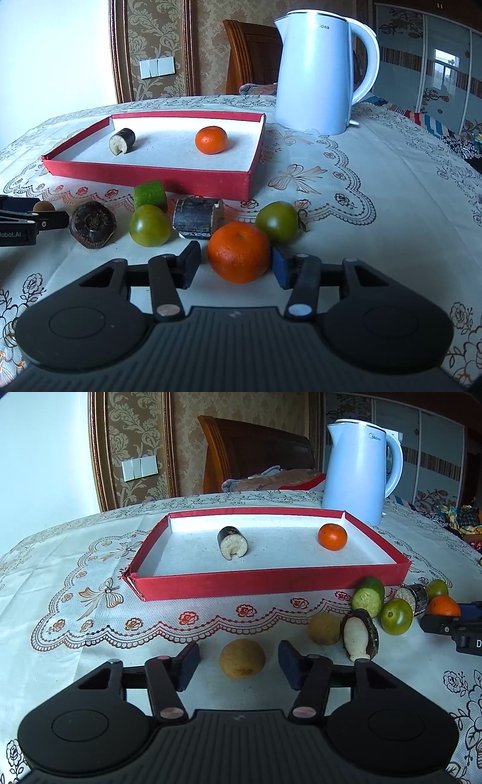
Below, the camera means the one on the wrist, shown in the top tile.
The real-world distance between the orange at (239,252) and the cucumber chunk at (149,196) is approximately 10.6 cm.
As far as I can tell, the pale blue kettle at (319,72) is 33.5 cm from the camera.
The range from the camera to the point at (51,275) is 13.7 cm.
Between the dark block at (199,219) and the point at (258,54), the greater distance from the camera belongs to the point at (258,54).
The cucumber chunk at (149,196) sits 18.9 cm from the camera.
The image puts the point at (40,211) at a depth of 15.5 cm.
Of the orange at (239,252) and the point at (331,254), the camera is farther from the point at (331,254).
